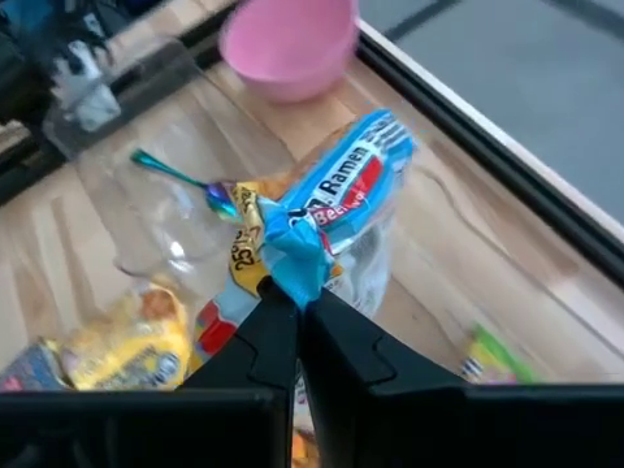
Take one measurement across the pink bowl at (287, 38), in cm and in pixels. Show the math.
Actual size ≈ 14.5 cm
Opposite edges: (221, 51), (352, 51)
Size in pixels = 352 - 221 = 131 px
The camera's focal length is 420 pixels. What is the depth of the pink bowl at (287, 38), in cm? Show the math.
Distance = focal length * actual size / size in pixels = 420 * 14.5 / 131 = 46.5 cm
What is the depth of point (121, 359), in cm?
37.4
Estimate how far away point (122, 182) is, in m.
0.524
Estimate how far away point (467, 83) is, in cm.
146.3
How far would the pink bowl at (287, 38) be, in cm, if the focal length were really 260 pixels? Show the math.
Distance = focal length * actual size / size in pixels = 260 * 14.5 / 131 = 28.8 cm
